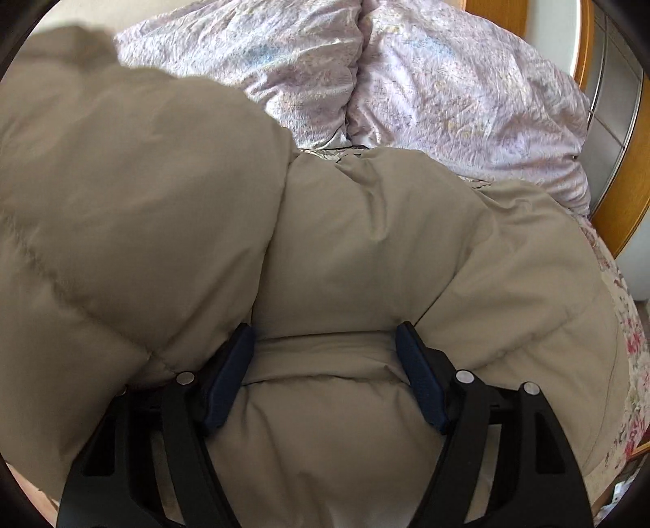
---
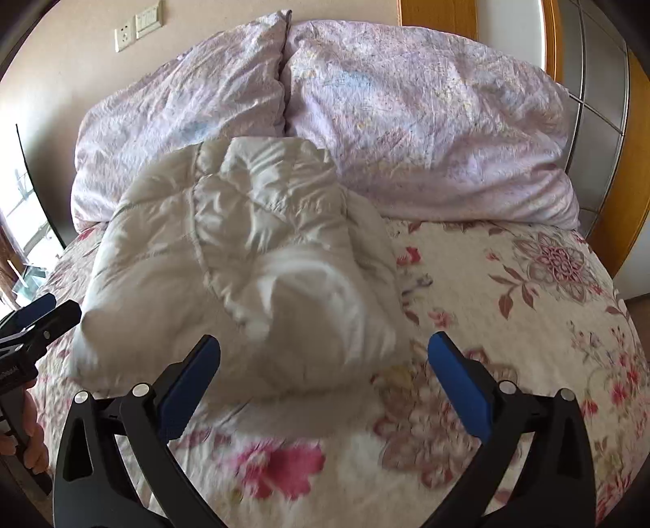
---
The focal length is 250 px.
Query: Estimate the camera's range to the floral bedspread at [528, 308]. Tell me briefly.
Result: Looks like 21 cm.
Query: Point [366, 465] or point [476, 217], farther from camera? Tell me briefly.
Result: That would be point [476, 217].
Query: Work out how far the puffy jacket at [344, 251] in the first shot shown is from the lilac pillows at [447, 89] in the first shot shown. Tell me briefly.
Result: Best guess: 36 cm.
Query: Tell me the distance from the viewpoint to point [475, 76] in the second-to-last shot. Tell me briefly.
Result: I'd say 24 cm.
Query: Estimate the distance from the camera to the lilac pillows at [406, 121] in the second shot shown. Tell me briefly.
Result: Roughly 29 cm.
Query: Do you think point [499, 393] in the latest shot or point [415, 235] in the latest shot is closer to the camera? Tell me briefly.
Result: Should be point [499, 393] in the latest shot.
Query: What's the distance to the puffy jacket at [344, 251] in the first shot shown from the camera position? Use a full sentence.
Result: The puffy jacket at [344, 251] in the first shot shown sits about 10 cm away.
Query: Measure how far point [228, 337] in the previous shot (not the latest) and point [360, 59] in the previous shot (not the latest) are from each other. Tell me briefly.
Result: About 42 cm apart.
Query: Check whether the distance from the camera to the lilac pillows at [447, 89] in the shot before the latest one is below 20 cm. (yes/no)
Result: No
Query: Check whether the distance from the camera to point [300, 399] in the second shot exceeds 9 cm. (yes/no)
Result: Yes
